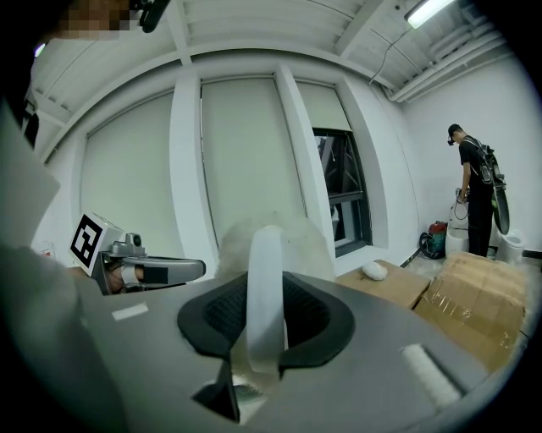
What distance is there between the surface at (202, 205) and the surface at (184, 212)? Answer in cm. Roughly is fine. Approximately 14 cm
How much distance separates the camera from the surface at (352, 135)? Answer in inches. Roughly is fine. Approximately 50 in
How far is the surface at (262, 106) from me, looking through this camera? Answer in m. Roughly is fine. Approximately 1.05 m
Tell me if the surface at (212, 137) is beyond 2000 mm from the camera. Nope
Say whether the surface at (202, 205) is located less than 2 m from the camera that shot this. Yep
